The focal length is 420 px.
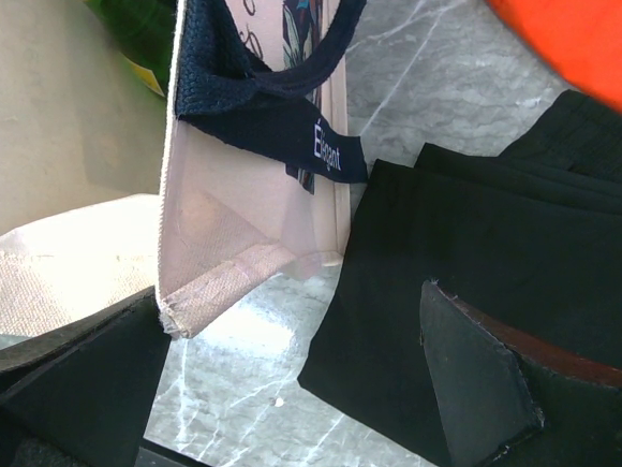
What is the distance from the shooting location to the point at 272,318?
35.1 cm

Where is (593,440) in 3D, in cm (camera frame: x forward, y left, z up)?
(5.4, -3.7, -2.7)

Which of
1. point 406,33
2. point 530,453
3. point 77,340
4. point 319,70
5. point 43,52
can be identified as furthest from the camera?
point 406,33

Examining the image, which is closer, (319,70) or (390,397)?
(319,70)

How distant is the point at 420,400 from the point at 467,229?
0.426ft

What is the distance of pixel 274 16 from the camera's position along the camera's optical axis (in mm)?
144

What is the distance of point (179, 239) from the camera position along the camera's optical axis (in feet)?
0.384

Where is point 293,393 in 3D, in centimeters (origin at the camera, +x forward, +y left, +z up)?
(34.5, 1.5, -13.2)

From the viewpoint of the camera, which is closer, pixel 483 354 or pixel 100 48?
pixel 483 354

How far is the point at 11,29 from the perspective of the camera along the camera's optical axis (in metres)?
0.203

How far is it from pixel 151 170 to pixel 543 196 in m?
0.263

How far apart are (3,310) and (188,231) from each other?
7.3cm

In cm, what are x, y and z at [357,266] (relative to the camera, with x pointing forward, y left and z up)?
(32.5, -3.6, -2.6)

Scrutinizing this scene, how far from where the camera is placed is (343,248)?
1.081ft

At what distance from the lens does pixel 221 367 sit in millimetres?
358

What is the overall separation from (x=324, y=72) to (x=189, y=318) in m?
0.108

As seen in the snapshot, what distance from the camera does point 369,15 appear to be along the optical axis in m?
0.348

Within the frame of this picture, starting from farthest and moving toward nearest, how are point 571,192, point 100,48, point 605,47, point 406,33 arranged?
point 406,33
point 605,47
point 571,192
point 100,48

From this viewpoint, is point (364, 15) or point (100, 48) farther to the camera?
point (364, 15)

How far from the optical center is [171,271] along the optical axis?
0.374 feet

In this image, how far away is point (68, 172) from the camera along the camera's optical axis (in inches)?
8.95

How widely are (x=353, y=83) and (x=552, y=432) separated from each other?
32.5 cm

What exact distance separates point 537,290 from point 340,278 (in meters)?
0.139
